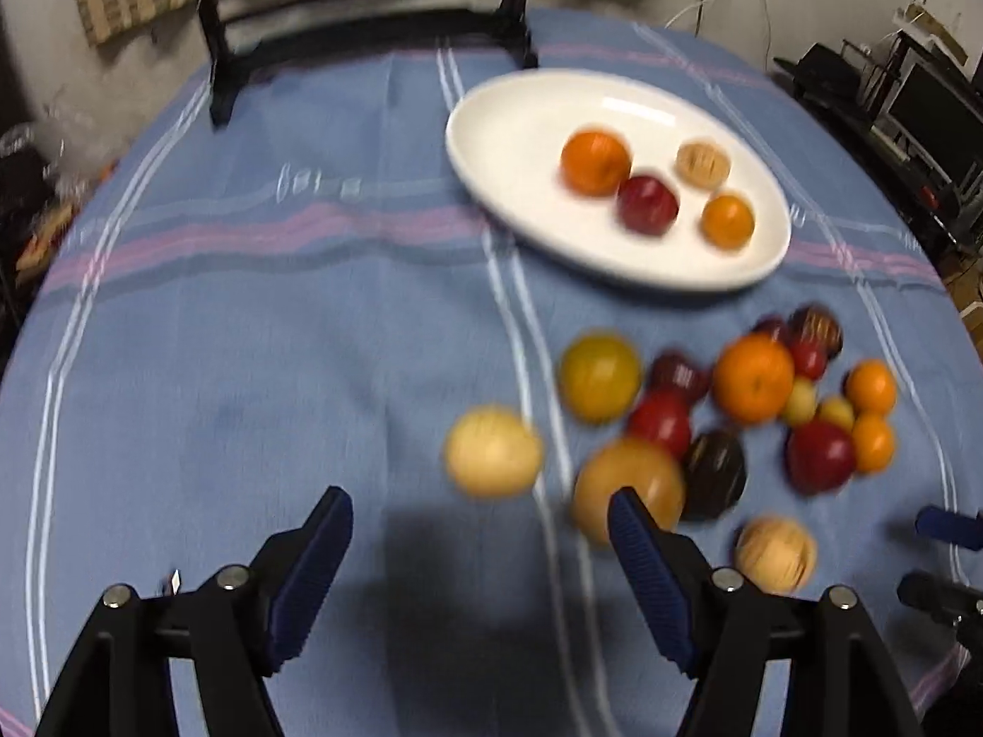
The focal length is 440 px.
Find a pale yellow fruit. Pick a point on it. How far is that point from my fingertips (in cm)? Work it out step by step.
Where the fingertips would meet: pixel (477, 490), depth: about 13.1 cm
Pale yellow fruit: pixel (492, 454), depth: about 15.9 cm
Ahead = object depth - fingertip depth = 15.9 - 13.1 = 2.8 cm
Right of the fingertips: about 0.5 cm
Down from the fingertips: about -0.6 cm
Distance = sqrt(ahead^2 + right^2 + down^2) = sqrt(2.8^2 + 0.5^2 + (-0.6)^2) = 2.9 cm
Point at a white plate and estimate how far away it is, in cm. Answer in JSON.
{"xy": [511, 125], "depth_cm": 29.6}
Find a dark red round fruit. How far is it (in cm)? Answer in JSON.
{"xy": [649, 205], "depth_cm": 22.7}
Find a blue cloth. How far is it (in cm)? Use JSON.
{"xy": [280, 304], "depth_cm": 22.1}
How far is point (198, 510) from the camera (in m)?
0.17
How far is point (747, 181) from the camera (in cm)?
27.7
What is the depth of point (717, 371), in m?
0.20
